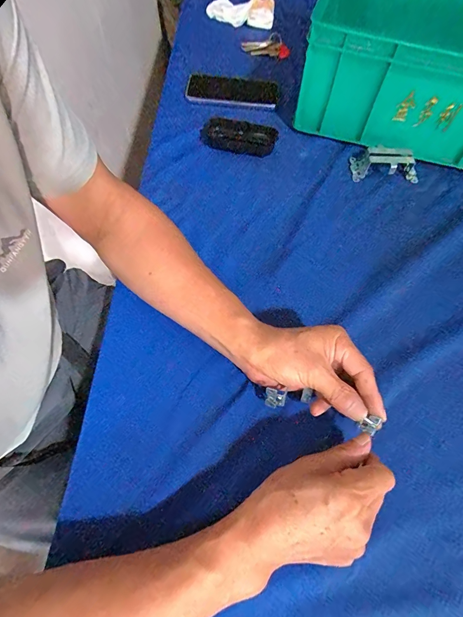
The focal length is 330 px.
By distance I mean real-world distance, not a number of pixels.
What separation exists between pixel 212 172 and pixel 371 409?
49.7cm

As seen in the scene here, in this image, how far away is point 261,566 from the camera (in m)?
0.232

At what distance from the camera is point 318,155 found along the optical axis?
57.0cm

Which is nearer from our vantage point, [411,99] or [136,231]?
[136,231]

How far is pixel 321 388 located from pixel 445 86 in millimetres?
474

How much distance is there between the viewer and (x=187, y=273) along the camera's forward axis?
351mm

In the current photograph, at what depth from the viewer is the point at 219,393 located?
35.7 centimetres

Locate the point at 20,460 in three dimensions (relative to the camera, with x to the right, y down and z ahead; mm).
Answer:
(-248, 180, 376)

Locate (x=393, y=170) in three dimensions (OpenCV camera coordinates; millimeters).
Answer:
(254, -214, 523)

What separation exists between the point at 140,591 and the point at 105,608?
2.3 centimetres

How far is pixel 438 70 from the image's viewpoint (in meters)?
0.456

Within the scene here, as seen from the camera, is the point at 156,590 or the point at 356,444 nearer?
the point at 156,590

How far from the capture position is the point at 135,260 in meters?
0.359

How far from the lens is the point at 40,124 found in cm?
27.3

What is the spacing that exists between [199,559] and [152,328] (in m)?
0.235

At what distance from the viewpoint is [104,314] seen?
18.53 inches

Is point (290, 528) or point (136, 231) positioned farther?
point (136, 231)

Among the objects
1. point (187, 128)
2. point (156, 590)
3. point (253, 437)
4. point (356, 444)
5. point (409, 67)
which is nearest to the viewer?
point (156, 590)

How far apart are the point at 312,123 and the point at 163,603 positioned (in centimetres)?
64.7

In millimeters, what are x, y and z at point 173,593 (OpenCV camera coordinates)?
(-40, 198, 211)

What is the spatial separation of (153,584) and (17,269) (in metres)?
0.277

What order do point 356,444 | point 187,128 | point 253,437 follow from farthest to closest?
point 187,128 > point 253,437 > point 356,444

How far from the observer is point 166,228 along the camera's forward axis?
37.4 centimetres
